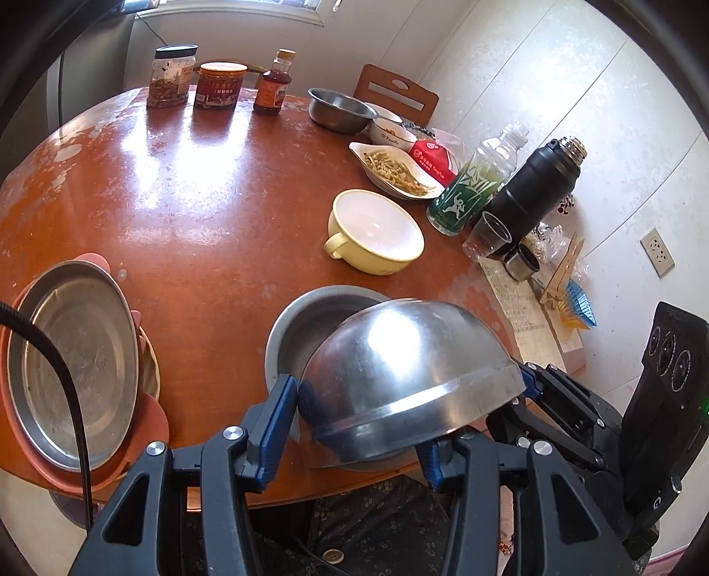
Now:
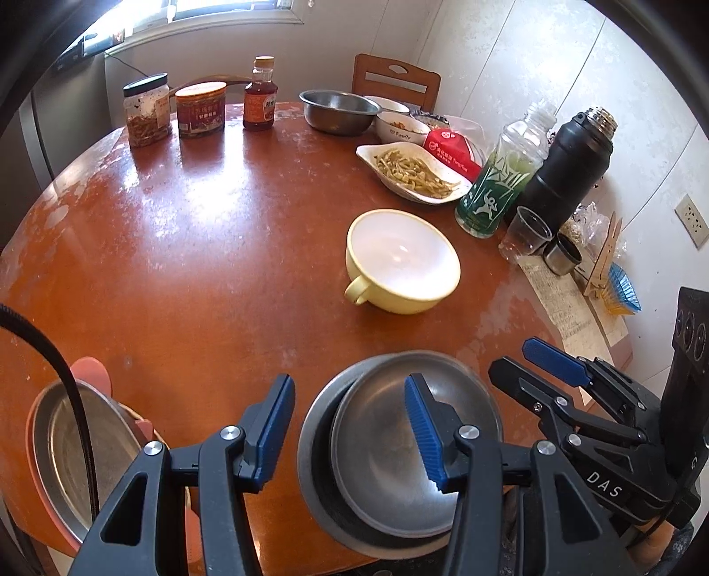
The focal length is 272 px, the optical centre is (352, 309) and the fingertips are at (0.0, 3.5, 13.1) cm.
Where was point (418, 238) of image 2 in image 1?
[391, 219]
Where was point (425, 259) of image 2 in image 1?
[395, 238]
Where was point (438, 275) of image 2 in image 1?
[404, 248]
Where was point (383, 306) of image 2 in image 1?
[355, 264]
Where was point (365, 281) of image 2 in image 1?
[344, 237]
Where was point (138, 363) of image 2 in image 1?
[131, 276]
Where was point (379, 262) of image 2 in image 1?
[356, 231]
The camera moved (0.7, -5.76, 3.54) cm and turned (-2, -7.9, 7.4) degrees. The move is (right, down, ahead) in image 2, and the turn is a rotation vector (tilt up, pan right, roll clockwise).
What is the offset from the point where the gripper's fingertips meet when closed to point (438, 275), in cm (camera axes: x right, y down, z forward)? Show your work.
Same point in image 1: (404, 248)
Lens distortion: small
With the camera's turn undone = (404, 248) rotated by (2, 7.9, -7.4) degrees = (435, 227)
Disparity in y = 227 - 275 = -48 px
Pixels from centre = 227 - 309 = -82 px
Depth = (focal length · move down - pixels from centre · move ahead) / disparity = (272 · (-5.76) - (-82) · 3.54) / (-48) = (-1566.72 - (-290.28)) / (-48) = -1276.44 / (-48) = 26.6 cm
Right of the camera ≈ 8.8 cm
Down from the camera ≈ -3.4 cm
Offset = (right, down, depth) - fingertips = (8.8, -3.4, 26.6) - (0.0, 3.5, 13.1) = (8.8, -6.9, 13.5) cm
Between the fingers? no
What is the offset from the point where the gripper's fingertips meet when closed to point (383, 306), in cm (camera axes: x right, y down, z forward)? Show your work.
Same point in image 1: (355, 264)
Lens distortion: small
With the camera's turn undone = (355, 264) rotated by (2, 7.9, -7.4) degrees = (386, 251)
Disparity in y = 251 - 306 = -55 px
Pixels from centre = 251 - 309 = -58 px
Depth = (focal length · move down - pixels from centre · move ahead) / disparity = (272 · (-5.76) - (-58) · 3.54) / (-55) = (-1566.72 - (-205.32)) / (-55) = -1361.4 / (-55) = 24.8 cm
Right of the camera = (x - centre x) · depth / focal length = (383 - 352) · 24.8 / 272 = 2.8 cm
Down from the camera = (y - centre y) · depth / focal length = (306 - 309) · 24.8 / 272 = -0.3 cm
Offset = (right, down, depth) - fingertips = (2.8, -0.3, 24.8) - (0.0, 3.5, 13.1) = (2.8, -3.8, 11.7) cm
Between the fingers? no
